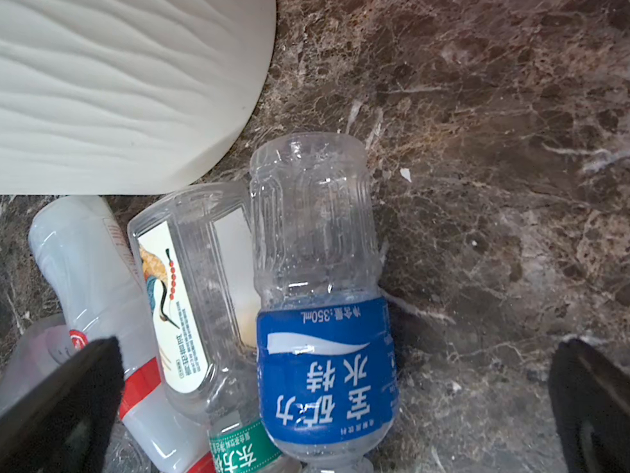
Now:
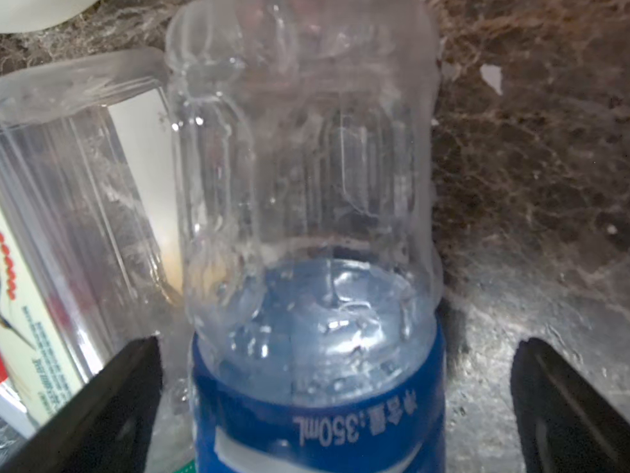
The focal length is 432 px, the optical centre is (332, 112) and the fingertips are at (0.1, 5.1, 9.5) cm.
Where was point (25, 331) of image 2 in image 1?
[175, 317]
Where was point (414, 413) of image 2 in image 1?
[359, 317]
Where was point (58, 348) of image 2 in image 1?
[192, 324]
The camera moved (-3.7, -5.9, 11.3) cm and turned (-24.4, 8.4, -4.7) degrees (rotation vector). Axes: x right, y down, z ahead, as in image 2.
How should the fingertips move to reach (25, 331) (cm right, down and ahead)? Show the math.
Match in image 1: (175, 317)
Lens distortion: small
Corrected for the turn = (175, 317) rotated by (24.4, -8.4, 4.7) degrees = (109, 110)
Shift in y = 110 - 331 = -221 px
Pixels from centre = 110 - 112 = -2 px
Depth = (focal length × move down - pixels from centre × move ahead) / shift = (432 × (-5.9) - (-2) × 11.3) / (-221) = (-2548.8 - (-22.6)) / (-221) = -2526.2 / (-221) = 11.4 cm
Right of the camera ≈ -8.1 cm
Down from the camera ≈ 5.4 cm
Offset = (right, down, depth) - fingertips = (-8.1, 5.4, 11.4) - (0.1, 5.1, 9.5) = (-8.2, 0.3, 1.9) cm
If I closed now, would that point be between the fingertips? no
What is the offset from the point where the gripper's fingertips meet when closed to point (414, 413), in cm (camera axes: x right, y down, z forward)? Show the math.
Match in image 1: (359, 317)
Lens distortion: small
Corrected for the turn = (359, 317) rotated by (24.4, -8.4, 4.7) degrees = (287, 119)
Shift in y = 119 - 413 = -294 px
Pixels from centre = 119 - 112 = 7 px
Depth = (focal length × move down - pixels from centre × move ahead) / shift = (432 × (-5.9) - 7 × 11.3) / (-294) = (-2548.8 - 79.1) / (-294) = -2627.9 / (-294) = 8.9 cm
Right of the camera ≈ 1.7 cm
Down from the camera ≈ 5.8 cm
Offset = (right, down, depth) - fingertips = (1.7, 5.8, 8.9) - (0.1, 5.1, 9.5) = (1.6, 0.7, -0.6) cm
If I closed now, would that point be between the fingertips? yes
